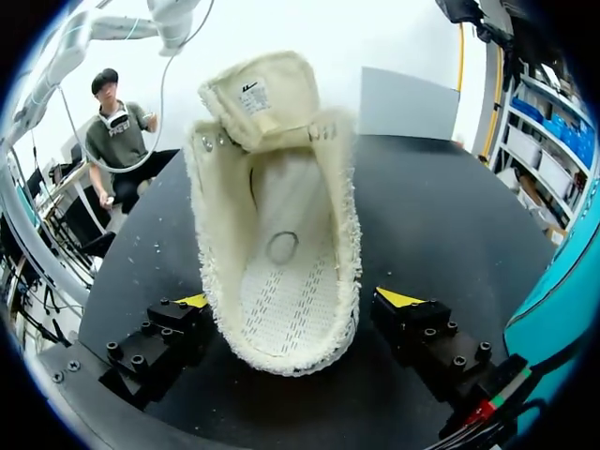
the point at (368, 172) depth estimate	243 millimeters
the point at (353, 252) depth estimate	88 millimeters
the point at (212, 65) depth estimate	818 millimeters
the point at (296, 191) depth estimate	199 millimeters
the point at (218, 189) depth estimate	117 millimeters
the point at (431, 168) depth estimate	257 millimeters
